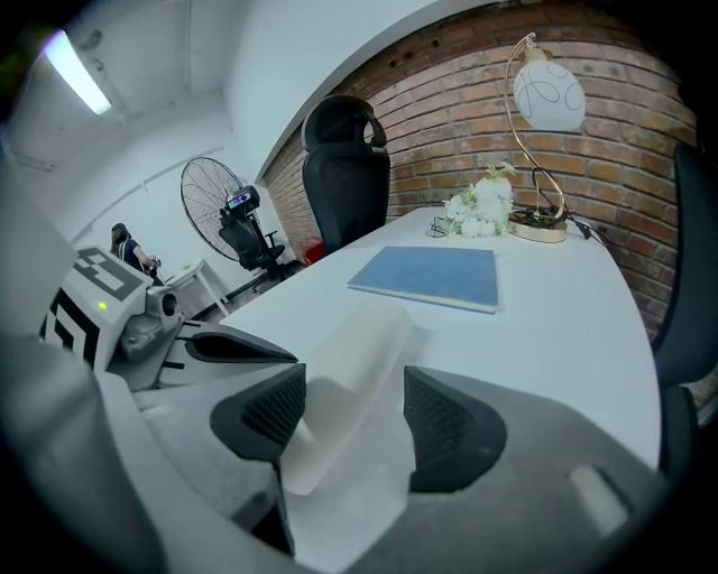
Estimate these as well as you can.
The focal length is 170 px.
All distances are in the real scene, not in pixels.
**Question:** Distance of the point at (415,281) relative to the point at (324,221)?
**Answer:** about 28.9 centimetres

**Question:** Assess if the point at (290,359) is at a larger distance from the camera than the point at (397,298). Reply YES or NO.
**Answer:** NO

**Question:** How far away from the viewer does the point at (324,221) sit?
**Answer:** about 41.5 centimetres

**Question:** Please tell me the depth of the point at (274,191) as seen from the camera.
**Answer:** about 194.2 centimetres

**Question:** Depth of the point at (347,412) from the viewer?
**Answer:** about 12.1 centimetres

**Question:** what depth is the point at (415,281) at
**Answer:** about 23.5 centimetres

